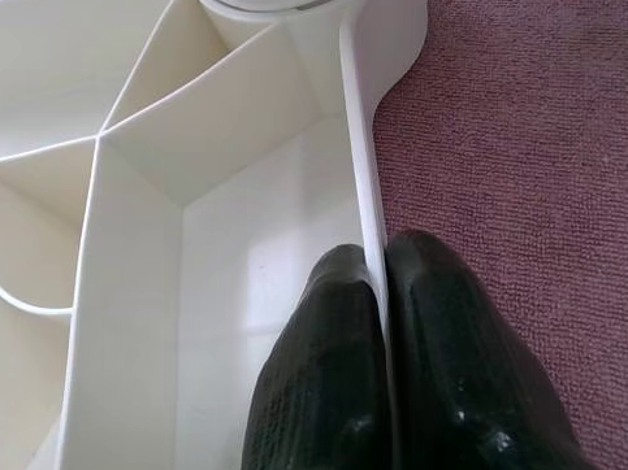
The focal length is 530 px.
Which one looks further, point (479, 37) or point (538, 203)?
point (479, 37)

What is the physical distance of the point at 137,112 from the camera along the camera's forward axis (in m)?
0.14

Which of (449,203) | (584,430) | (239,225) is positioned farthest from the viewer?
(239,225)

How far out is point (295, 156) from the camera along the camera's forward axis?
0.15 meters

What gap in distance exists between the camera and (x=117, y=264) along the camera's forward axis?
124mm

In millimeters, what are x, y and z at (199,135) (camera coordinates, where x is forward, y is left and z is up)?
(136, 30, 26)

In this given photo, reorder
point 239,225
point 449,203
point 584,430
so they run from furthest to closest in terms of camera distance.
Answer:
point 239,225 → point 449,203 → point 584,430

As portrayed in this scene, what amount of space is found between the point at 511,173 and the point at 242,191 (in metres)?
0.07

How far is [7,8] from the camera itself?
6.95 inches

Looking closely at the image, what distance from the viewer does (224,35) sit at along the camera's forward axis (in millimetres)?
137

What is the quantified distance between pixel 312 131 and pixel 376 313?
0.288 ft

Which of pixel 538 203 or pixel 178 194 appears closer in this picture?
pixel 538 203

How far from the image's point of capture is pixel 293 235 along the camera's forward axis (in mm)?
138

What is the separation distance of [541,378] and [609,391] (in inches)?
1.73

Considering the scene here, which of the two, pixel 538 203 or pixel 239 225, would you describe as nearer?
pixel 538 203

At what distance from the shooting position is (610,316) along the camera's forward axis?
0.10 metres

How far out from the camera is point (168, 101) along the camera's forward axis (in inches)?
5.00

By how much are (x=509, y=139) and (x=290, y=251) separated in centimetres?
6.0

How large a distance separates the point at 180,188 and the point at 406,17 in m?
0.07

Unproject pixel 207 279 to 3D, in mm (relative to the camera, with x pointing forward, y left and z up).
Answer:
(140, 28, -12)

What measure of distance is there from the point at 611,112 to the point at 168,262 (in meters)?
0.12

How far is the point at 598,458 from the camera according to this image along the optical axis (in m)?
0.09

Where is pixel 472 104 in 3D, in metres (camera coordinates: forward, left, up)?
(0.129, -0.040, 0.033)
